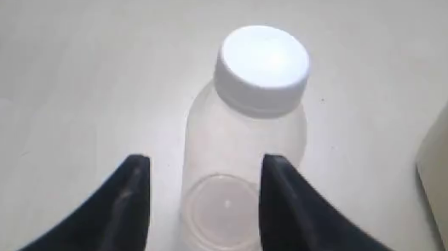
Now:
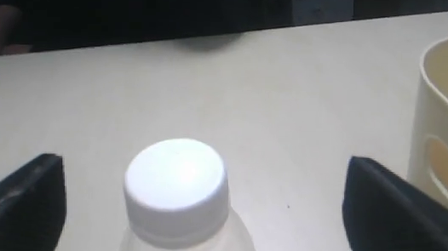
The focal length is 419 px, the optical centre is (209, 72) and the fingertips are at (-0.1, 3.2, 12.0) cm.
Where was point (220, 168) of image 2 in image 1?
[305, 63]
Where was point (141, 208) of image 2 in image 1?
[232, 78]
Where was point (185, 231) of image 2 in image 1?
[263, 106]
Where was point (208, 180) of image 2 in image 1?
[294, 71]
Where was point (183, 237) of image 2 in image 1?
[260, 110]
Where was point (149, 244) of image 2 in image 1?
[228, 106]
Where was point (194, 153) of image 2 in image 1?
[283, 43]
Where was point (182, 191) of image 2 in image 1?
[271, 74]
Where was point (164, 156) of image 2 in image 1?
[256, 40]
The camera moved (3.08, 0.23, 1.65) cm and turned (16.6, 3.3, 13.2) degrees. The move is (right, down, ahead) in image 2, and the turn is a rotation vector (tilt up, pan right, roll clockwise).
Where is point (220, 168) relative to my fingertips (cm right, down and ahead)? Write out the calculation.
Match in image 1: (305, 63)
Lens distortion: small
Corrected for the turn = (305, 63) rotated by (-16.6, -3.3, -13.2) degrees = (292, 166)
Disparity in x = 292 - 220 = 72 px
Pixels from centre = 292 - 209 = 83 px
Depth = (focal length × move right - pixels from centre × move ahead) / disparity = (419 × 3.08 - 83 × 1.65) / 72 = (1290.52 - 136.95) / 72 = 1153.57 / 72 = 16.0 cm
Right of the camera = (x - centre x) × depth / focal length = (220 - 209) × 16.0 / 419 = 0.4 cm
Down from the camera = (y - centre y) × depth / focal length = (168 - 72) × 16.0 / 419 = 3.7 cm
Offset = (right, down, depth) - fingertips = (0.4, 3.7, 16.0) - (-0.1, 3.2, 12.0) = (0.5, 0.5, 4.0) cm
Between the fingers? no
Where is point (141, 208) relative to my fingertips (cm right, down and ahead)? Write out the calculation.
Match in image 1: (232, 78)
Lens distortion: small
Corrected for the turn = (232, 78) rotated by (-16.6, -3.3, -13.2) degrees = (224, 199)
Disparity in x = 224 - 141 = 83 px
Pixels from centre = 224 - 209 = 15 px
Depth = (focal length × move right - pixels from centre × move ahead) / disparity = (419 × 3.08 - 15 × 1.65) / 83 = (1290.52 - 24.75) / 83 = 1265.77 / 83 = 15.3 cm
Right of the camera = (x - centre x) × depth / focal length = (141 - 209) × 15.3 / 419 = -2.5 cm
Down from the camera = (y - centre y) × depth / focal length = (208 - 72) × 15.3 / 419 = 5.0 cm
Offset = (right, down, depth) - fingertips = (-2.5, 5.0, 15.3) - (-0.1, 3.2, 12.0) = (-2.4, 1.8, 3.3) cm
Between the fingers? no
